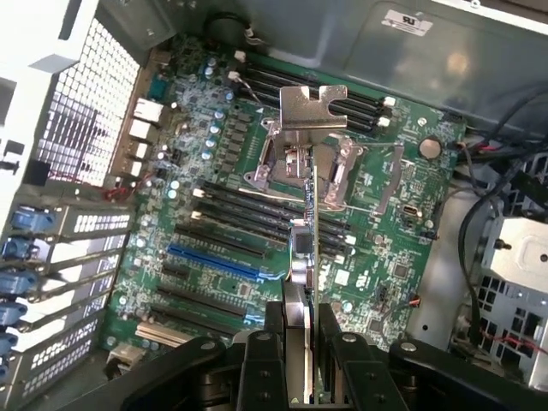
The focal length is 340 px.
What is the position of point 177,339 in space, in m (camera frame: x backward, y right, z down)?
(-0.315, -0.090, 0.122)

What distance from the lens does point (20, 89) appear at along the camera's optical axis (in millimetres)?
179

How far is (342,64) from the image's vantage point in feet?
1.005

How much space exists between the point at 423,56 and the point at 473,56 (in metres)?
0.034

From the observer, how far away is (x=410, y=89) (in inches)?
12.16

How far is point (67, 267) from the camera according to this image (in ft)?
0.797

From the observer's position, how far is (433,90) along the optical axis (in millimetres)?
296

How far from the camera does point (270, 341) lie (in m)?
0.104

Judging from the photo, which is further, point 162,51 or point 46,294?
point 162,51

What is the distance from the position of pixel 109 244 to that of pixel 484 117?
14.33 inches

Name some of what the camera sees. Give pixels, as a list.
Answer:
- gpu (313,222)

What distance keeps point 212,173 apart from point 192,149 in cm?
3.1

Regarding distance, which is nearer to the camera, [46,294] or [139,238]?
[46,294]

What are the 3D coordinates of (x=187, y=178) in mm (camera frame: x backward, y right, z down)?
(-329, -83, -30)

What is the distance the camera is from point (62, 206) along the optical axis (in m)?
0.220

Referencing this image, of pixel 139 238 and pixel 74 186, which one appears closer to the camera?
pixel 74 186

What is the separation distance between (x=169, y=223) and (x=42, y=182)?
13.7cm

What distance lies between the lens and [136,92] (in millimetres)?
299
